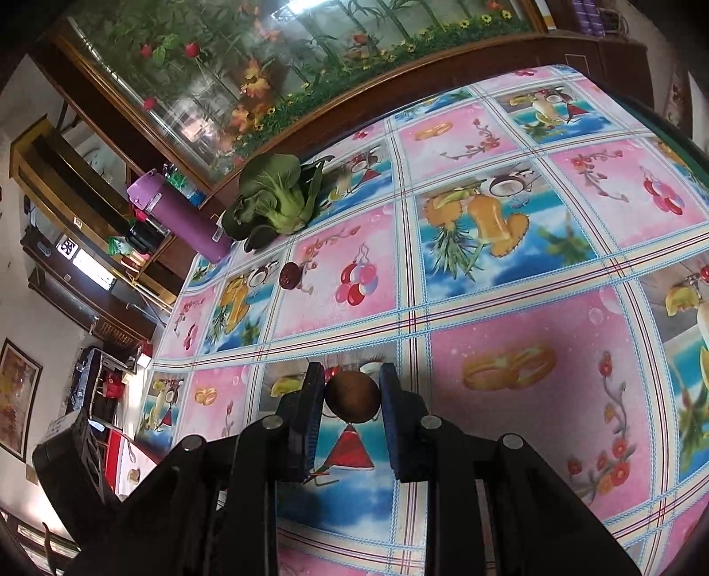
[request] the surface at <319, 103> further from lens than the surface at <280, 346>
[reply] Yes
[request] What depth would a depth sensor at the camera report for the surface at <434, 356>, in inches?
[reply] About 6.0 inches
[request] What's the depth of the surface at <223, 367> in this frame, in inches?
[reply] About 10.4 inches
